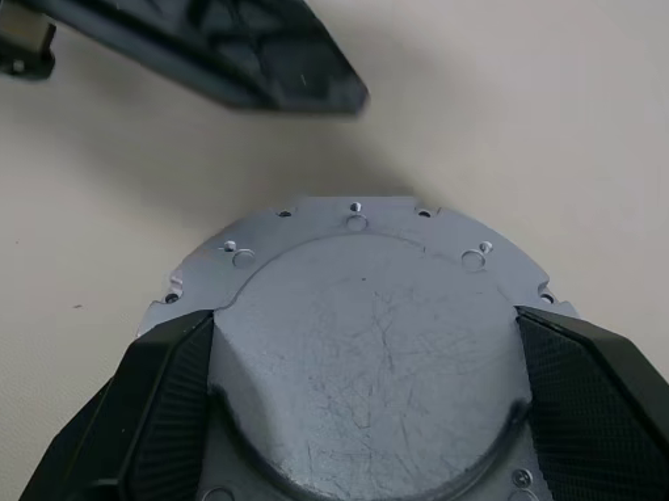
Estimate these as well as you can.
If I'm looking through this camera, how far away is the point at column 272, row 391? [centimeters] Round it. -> About 9 cm
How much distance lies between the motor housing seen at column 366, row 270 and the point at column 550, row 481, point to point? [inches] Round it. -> About 2 in
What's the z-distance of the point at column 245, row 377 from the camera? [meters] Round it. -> About 0.09 m
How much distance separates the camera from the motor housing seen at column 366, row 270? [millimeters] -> About 104 mm
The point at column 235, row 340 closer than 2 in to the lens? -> No
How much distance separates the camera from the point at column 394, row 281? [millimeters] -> About 103 mm
